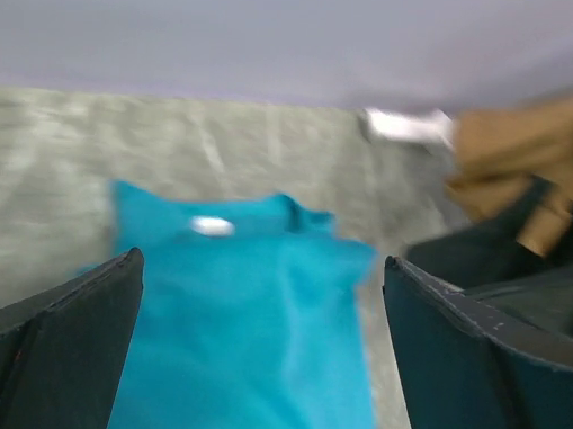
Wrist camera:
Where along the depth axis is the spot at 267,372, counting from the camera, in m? 0.287 m.
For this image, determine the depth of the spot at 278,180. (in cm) Looks like 39.4 cm.
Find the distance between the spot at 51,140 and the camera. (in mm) The depth is 262 mm.
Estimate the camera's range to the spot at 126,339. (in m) About 0.134 m.
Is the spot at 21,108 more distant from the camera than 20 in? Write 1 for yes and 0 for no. 0
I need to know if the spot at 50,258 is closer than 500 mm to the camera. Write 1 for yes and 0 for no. 1
